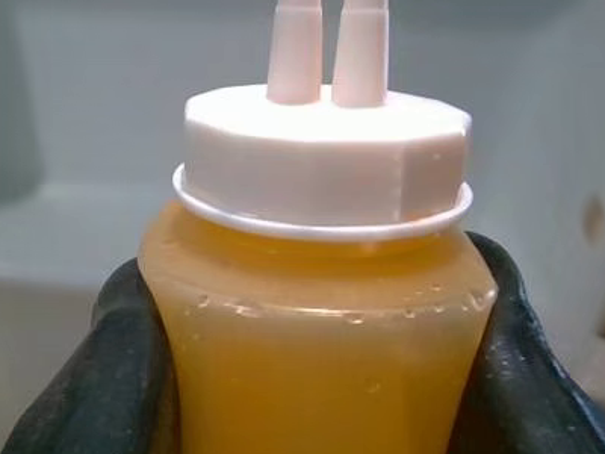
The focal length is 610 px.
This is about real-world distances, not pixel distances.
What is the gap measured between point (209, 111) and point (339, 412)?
3.5cm

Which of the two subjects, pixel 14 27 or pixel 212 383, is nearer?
pixel 212 383

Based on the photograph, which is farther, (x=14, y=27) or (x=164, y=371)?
(x=14, y=27)

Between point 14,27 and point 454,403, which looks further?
point 14,27

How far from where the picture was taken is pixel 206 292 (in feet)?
0.207

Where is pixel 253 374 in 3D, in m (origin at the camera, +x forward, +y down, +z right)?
(0.063, 0.015, -0.005)

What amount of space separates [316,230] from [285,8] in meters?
0.025

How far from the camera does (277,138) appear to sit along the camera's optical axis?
0.061 metres

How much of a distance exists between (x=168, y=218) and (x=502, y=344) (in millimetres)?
40

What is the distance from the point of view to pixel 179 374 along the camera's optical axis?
6.7cm

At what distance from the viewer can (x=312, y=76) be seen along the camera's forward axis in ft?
0.229

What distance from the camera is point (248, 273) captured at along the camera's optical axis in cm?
6.3

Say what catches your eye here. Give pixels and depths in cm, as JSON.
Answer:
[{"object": "white twin-nozzle cap", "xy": [322, 144], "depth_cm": 6.1}]

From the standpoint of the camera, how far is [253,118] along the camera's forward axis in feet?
0.211

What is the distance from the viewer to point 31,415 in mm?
58

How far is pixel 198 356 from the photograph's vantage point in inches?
2.55

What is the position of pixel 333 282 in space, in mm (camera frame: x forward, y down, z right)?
(62, 6, 3)
